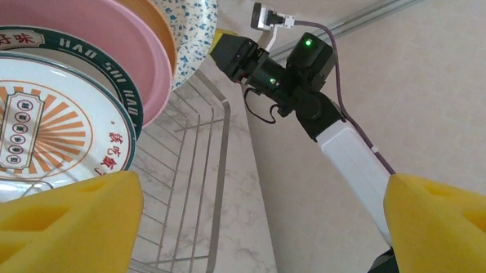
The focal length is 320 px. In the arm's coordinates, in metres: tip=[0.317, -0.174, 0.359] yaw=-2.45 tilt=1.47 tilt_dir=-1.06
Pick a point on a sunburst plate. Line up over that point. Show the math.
Sunburst plate: at (41, 125)
Where the gripper would land: left of the picture
Offset right in the picture ~ 0.006 m
Offset up in the picture ~ 0.137 m
Picture right, in the arm's axes = (cos(yaw), sin(yaw)) = (cos(-2.45), sin(-2.45)) = (-0.770, -0.638)
Picture up, in the arm's axes = (-sin(yaw), cos(yaw)) = (0.638, -0.770)
Move = offset right * picture right + offset up * picture up = 0.006 * (-0.770, -0.638) + 0.137 * (0.638, -0.770) = (0.083, -0.109) m
Goal = tip + move = (0.317, -0.174) + (0.083, -0.109) = (0.400, -0.283) m
Distance to move = sqrt(0.083**2 + (-0.109)**2) = 0.137 m
Lined up before the move (within 0.02 m)? 0.137 >= 0.02, so no
